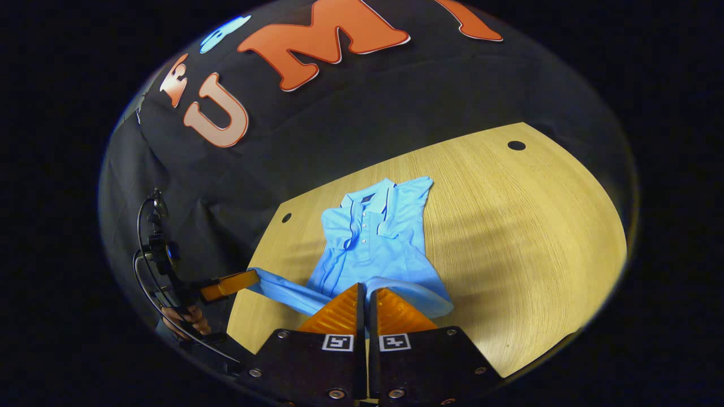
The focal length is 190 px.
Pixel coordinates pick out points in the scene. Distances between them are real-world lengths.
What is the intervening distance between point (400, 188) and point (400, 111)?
0.24 meters

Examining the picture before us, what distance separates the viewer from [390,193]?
1.371 feet

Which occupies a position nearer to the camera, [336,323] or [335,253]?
[336,323]

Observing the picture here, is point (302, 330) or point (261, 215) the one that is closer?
point (302, 330)

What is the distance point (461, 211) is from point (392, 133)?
32.9 cm

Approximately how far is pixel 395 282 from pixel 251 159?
0.66 metres

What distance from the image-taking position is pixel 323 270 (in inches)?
13.65

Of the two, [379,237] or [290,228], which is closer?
[379,237]

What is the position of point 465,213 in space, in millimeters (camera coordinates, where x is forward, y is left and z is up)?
(295, -187, -12)

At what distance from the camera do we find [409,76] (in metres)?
0.31

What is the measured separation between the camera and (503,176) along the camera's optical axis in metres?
0.30

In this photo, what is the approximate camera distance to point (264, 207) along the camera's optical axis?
75.4cm

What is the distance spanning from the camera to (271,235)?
61.3 cm

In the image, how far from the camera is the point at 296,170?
2.028ft

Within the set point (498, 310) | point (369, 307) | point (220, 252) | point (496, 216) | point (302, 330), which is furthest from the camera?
point (220, 252)

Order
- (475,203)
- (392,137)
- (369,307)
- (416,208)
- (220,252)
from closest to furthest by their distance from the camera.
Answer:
1. (369,307)
2. (475,203)
3. (416,208)
4. (392,137)
5. (220,252)

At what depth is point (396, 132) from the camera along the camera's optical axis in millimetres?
482

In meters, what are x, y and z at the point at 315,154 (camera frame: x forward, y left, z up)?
(0.556, 0.154, 0.201)

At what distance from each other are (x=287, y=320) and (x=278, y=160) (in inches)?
21.94

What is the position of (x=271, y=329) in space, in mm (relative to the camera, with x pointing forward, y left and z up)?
(282, 209, -314)

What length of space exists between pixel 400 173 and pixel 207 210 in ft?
2.91

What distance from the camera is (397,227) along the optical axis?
1.103 feet

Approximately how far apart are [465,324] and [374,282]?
16.9 cm
